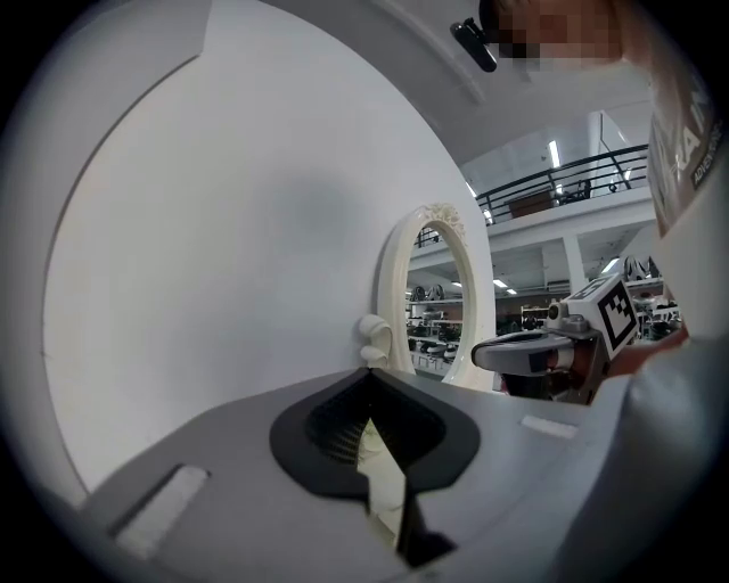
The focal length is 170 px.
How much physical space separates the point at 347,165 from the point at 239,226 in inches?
12.48

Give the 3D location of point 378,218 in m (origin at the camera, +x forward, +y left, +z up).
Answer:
(0.444, -0.034, 0.189)

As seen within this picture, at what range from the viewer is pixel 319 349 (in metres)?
0.32

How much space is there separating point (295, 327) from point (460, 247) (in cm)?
63.5

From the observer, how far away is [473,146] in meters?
2.67

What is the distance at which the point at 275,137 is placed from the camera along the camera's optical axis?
294 mm

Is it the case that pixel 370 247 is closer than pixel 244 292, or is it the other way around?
pixel 244 292

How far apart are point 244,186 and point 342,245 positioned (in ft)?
0.76

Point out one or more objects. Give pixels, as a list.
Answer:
- mirror (439,302)

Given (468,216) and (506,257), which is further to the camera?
(506,257)

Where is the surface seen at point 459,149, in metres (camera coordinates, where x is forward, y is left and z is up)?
(2.859, -2.015, 2.994)

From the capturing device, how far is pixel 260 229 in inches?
10.83

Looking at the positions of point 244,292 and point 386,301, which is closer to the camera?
point 244,292

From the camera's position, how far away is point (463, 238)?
606mm

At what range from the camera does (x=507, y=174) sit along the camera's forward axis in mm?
3087

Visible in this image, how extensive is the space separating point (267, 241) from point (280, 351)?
197 mm

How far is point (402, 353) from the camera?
36.1cm

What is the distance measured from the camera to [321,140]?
36.4cm
